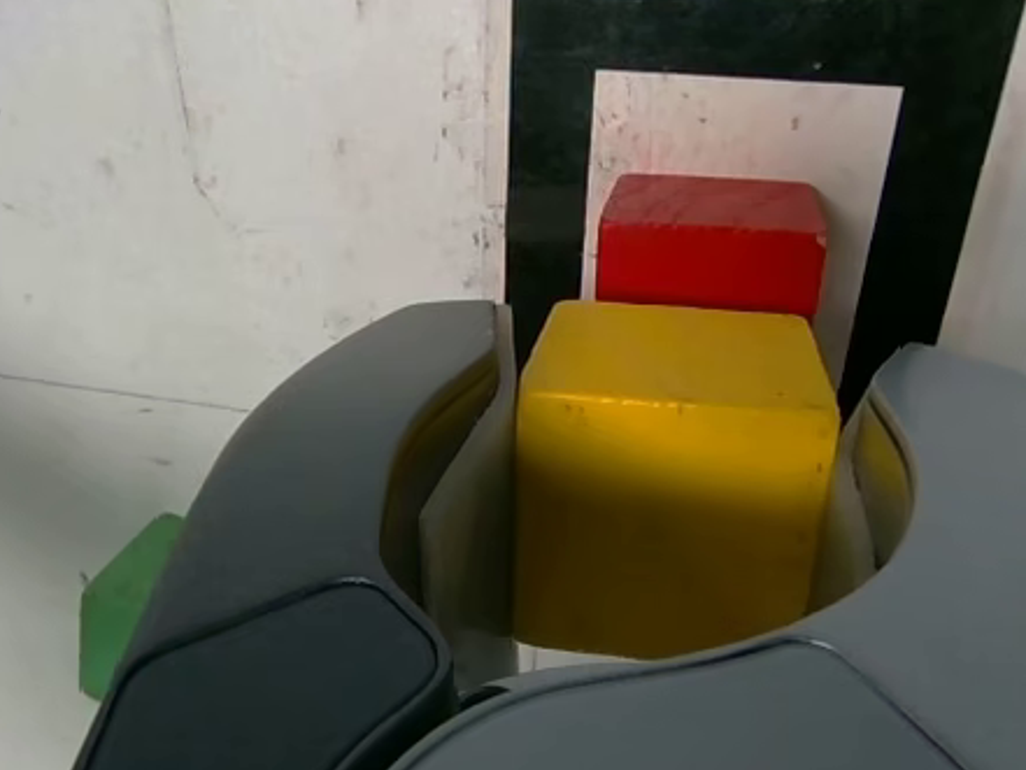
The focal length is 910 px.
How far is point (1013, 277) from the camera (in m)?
0.189
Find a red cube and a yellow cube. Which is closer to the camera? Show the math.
Red cube: pixel (685, 240), depth: about 15.9 cm
Yellow cube: pixel (694, 459), depth: about 10.6 cm
Depths: 10.6 < 15.9
Closer to the camera: yellow cube
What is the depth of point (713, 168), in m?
0.193
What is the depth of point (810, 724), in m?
0.061
